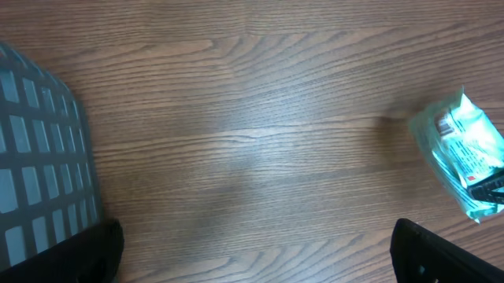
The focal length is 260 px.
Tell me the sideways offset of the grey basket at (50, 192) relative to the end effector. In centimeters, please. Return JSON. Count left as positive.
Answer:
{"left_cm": 15.8}
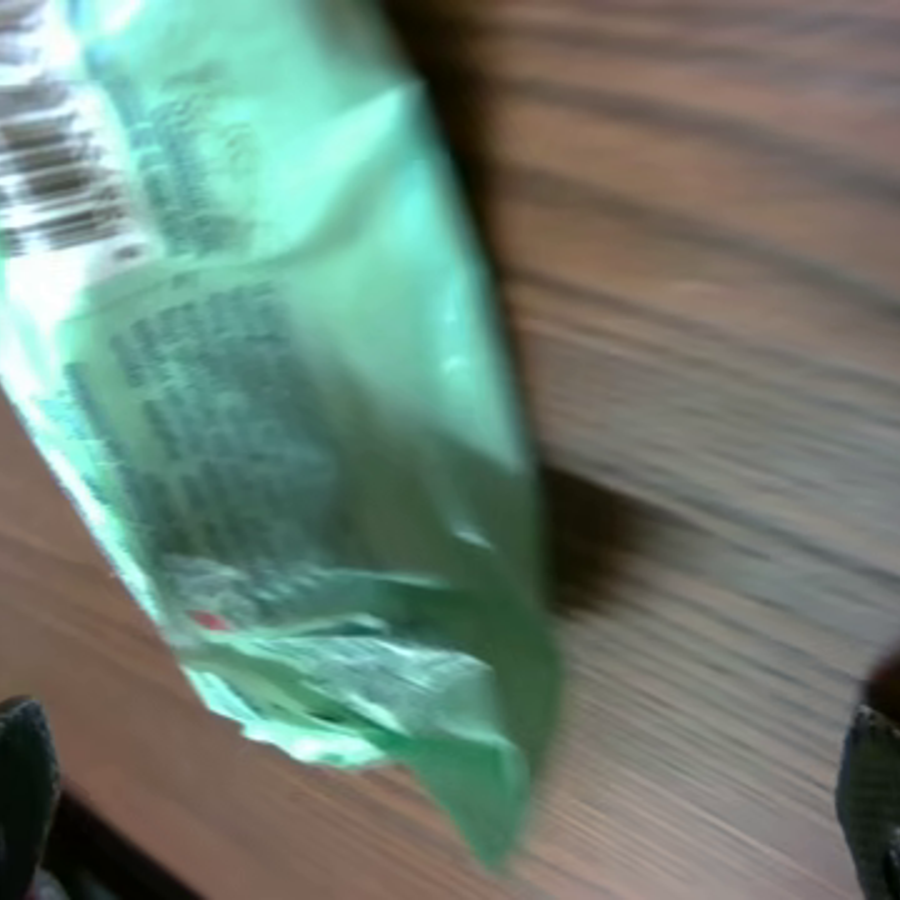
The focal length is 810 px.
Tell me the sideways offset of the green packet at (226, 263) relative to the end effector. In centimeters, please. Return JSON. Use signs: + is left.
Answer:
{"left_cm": 2.2}
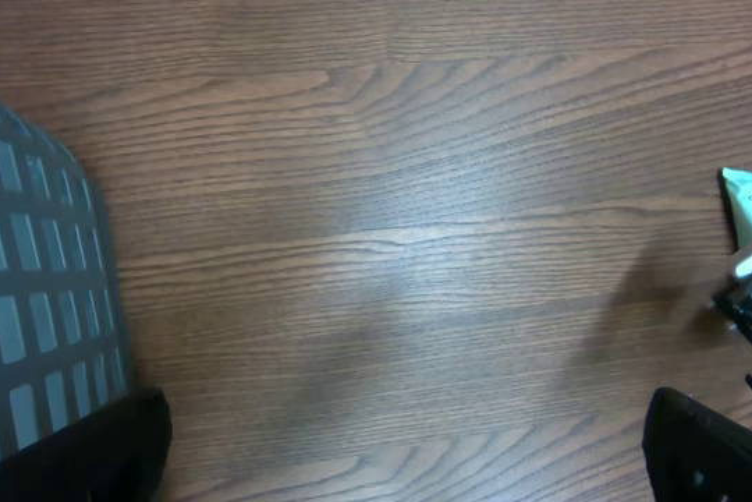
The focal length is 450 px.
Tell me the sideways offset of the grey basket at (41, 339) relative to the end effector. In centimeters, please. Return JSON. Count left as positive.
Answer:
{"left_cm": 15.8}
